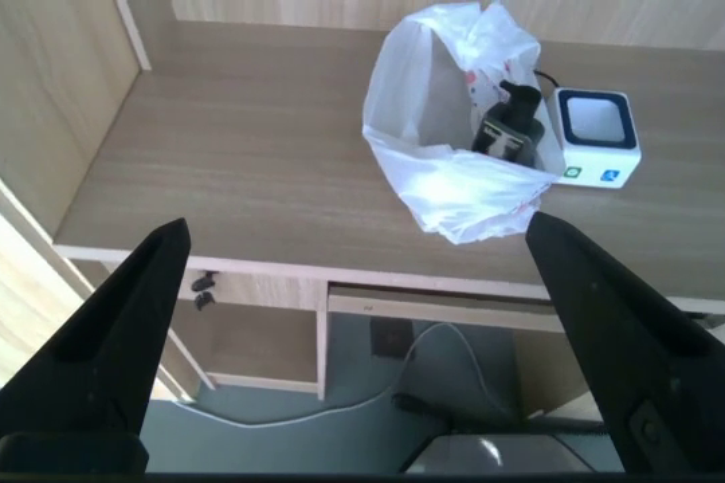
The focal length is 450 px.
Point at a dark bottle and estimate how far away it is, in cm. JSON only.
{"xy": [510, 132], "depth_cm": 47.0}
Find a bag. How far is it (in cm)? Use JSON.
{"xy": [457, 47], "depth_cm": 59.2}
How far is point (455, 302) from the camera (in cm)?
56.8
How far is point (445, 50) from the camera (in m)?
0.605
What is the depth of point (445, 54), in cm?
60.4
